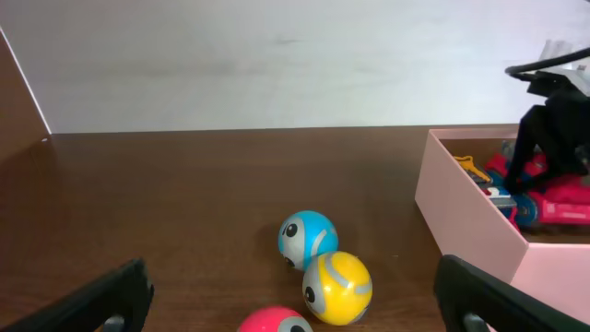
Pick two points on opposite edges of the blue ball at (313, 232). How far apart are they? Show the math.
Real size: about 5.6 cm
Endpoints: (281, 252), (331, 222)
Apparent size = sqrt((331 - 281)^2 + (252 - 222)^2) = 58 px
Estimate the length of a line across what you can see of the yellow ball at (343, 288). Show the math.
Real size: about 5.5 cm
Endpoints: (302, 288), (371, 288)
Apparent size = 371 - 302 = 69 px
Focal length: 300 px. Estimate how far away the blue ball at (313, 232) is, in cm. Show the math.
Depth = focal length * real size / apparent size = 300 * 5.6 / 58 = 29.0 cm
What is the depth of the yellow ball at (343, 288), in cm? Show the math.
Depth = focal length * real size / apparent size = 300 * 5.5 / 69 = 23.9 cm
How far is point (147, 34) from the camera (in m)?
0.545
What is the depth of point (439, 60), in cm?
56.1
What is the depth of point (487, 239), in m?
0.240
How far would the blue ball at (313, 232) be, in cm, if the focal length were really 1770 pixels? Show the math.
Depth = focal length * real size / apparent size = 1770 * 5.6 / 58 = 170.9 cm
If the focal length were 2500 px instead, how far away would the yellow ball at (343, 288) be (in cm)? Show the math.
Depth = focal length * real size / apparent size = 2500 * 5.5 / 69 = 199.3 cm
